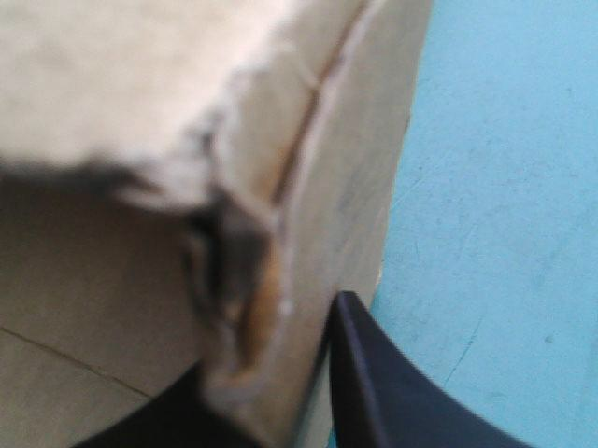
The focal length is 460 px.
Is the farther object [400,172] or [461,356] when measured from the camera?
[400,172]

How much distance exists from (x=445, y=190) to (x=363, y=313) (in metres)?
0.192

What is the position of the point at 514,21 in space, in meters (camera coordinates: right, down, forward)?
(0.160, -0.134, 0.344)

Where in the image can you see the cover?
(353, 177)

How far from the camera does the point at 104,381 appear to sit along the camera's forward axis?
237 mm

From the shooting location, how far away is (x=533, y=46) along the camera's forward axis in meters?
0.330

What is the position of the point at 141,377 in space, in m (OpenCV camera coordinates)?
(-0.080, 0.090, 0.237)

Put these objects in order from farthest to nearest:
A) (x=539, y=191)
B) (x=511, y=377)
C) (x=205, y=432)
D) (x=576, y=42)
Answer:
1. (x=576, y=42)
2. (x=539, y=191)
3. (x=511, y=377)
4. (x=205, y=432)

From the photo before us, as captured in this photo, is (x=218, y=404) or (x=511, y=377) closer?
(x=218, y=404)

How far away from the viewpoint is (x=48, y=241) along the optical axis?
10.87 inches

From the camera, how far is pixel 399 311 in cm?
24.4

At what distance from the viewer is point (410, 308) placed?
244 millimetres

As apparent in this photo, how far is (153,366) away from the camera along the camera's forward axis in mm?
240

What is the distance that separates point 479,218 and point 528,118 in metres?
0.084

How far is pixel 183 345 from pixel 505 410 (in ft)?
0.527

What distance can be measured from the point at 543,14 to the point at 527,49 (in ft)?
0.131

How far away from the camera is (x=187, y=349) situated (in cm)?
24.5

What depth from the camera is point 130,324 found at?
0.250 metres
